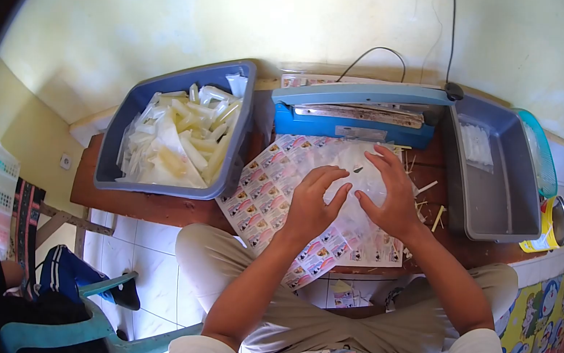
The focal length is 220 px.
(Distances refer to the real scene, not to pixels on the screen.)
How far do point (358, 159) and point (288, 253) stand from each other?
10.55 inches

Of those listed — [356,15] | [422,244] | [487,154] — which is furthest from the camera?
[487,154]

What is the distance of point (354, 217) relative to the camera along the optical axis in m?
0.467

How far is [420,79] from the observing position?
48.7 centimetres

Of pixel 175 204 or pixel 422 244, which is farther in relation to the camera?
pixel 175 204

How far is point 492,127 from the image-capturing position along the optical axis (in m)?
0.457

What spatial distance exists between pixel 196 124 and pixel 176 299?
0.713 metres

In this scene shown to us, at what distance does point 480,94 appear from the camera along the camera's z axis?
1.403ft

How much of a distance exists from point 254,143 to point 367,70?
359 millimetres

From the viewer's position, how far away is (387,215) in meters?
0.335

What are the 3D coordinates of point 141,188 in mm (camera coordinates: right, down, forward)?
(-325, 20, 439)

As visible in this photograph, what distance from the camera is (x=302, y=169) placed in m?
0.521

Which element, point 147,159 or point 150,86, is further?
point 150,86

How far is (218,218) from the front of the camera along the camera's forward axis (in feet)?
1.731

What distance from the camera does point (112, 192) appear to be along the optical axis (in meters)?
0.640

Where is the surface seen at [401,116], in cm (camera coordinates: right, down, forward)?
(27.3, -14.4, 45.1)

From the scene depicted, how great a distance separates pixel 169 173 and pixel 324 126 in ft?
1.280

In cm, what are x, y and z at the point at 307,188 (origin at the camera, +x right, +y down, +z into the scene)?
(4.1, 1.9, 35.4)

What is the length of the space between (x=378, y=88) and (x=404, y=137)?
0.156 metres

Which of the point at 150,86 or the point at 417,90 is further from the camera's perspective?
the point at 150,86

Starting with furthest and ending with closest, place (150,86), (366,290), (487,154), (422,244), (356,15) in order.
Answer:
(366,290) → (150,86) → (487,154) → (356,15) → (422,244)

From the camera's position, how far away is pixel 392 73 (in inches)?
18.80

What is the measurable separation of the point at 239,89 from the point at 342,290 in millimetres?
724
